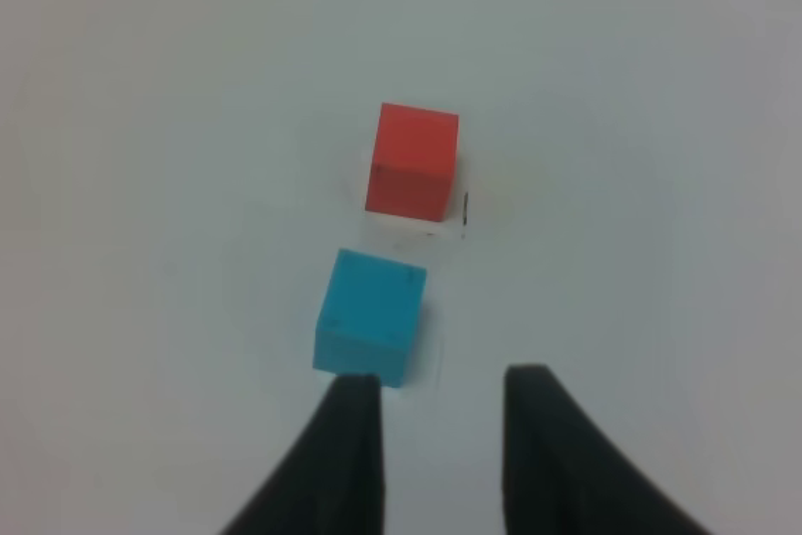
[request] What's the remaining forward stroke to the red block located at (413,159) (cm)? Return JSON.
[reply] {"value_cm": 28}
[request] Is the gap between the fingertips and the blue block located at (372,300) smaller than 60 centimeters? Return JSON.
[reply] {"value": true}
